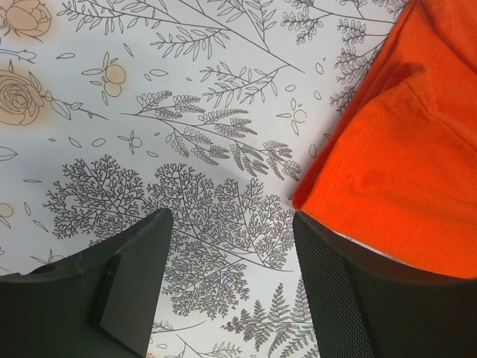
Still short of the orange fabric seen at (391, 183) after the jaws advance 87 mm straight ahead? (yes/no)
no
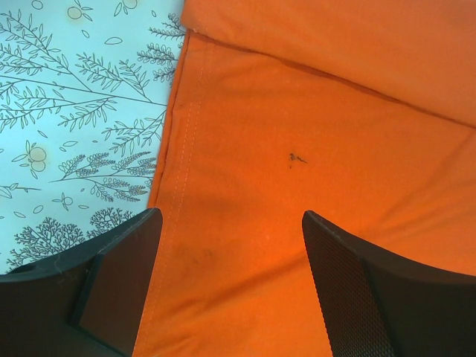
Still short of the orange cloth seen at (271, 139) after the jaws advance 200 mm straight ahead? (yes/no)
no
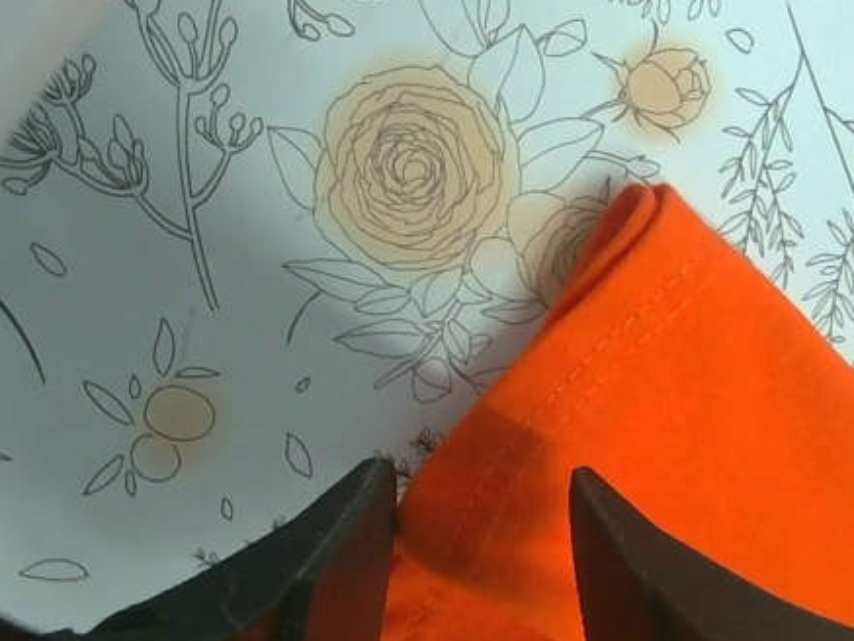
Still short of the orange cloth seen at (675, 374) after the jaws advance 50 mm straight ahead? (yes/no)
no
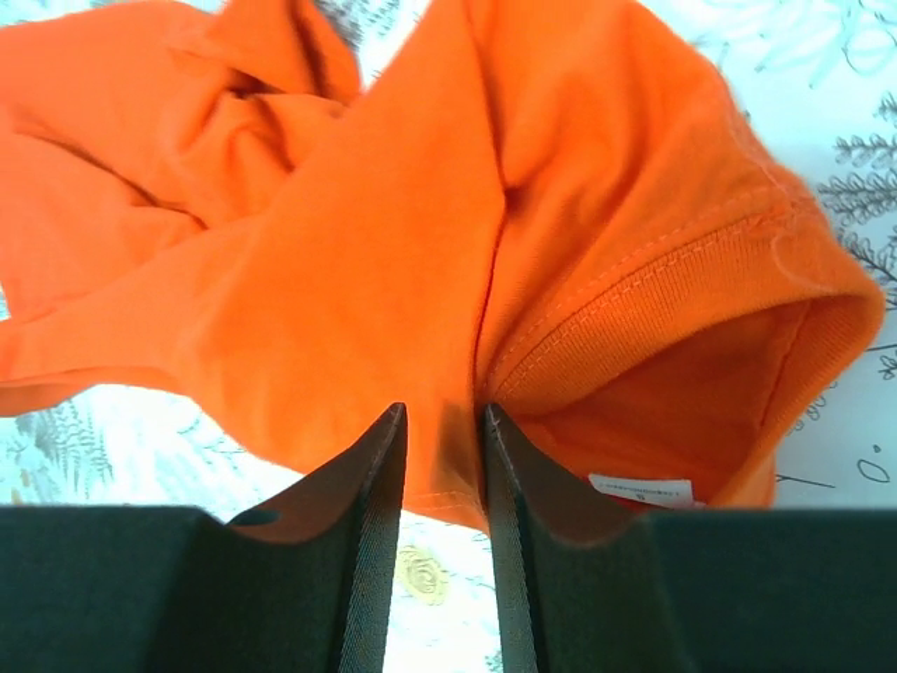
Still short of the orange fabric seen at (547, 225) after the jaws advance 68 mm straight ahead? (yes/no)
no
